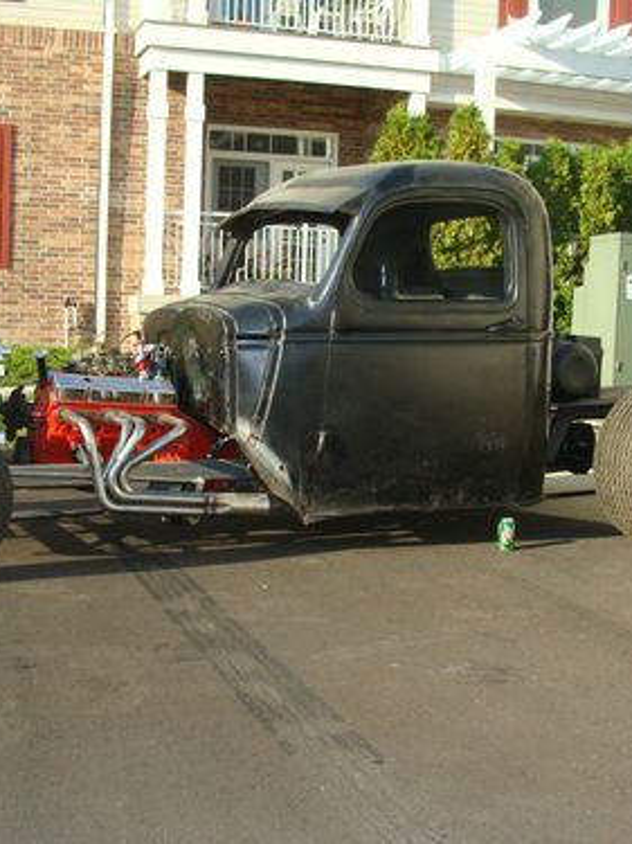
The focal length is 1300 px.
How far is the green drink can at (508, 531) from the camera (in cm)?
717.2
